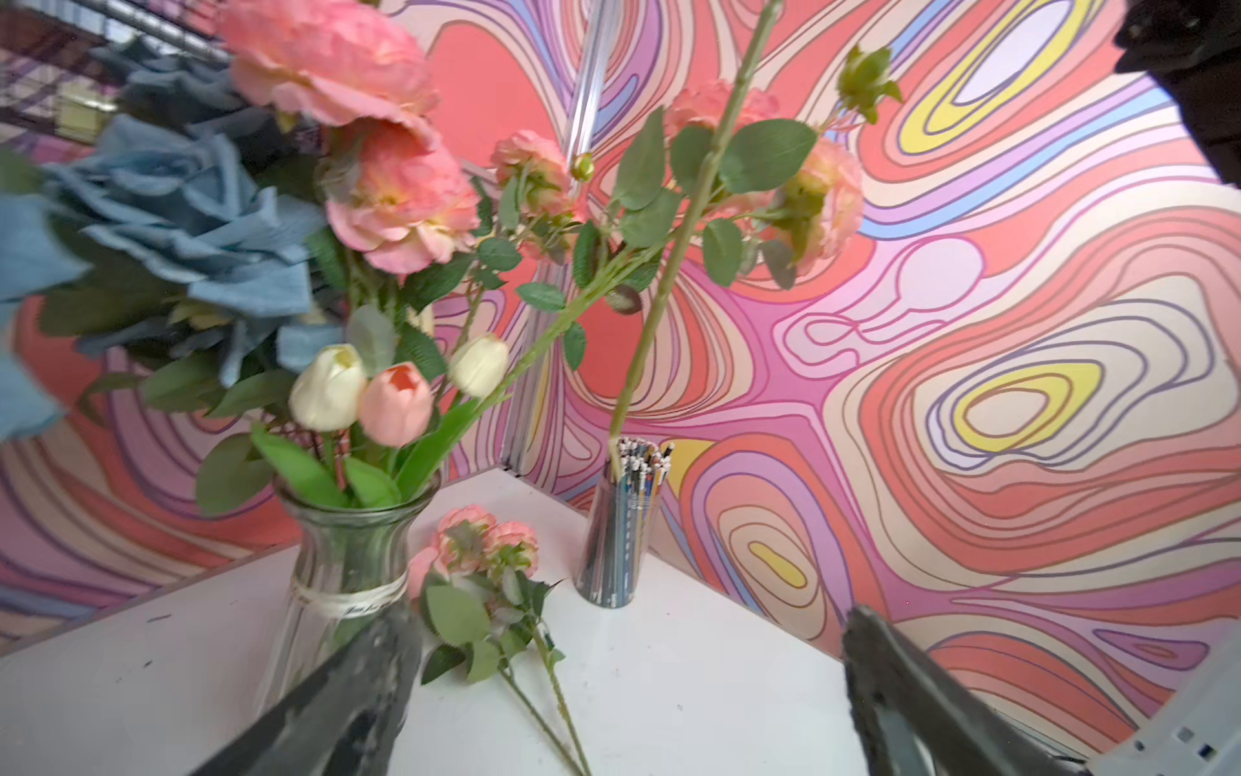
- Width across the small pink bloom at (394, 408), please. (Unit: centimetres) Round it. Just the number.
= 4
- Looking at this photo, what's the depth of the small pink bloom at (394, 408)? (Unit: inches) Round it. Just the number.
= 8
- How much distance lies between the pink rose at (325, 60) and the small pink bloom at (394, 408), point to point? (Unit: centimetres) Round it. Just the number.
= 13
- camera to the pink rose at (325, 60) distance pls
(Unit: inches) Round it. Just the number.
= 6
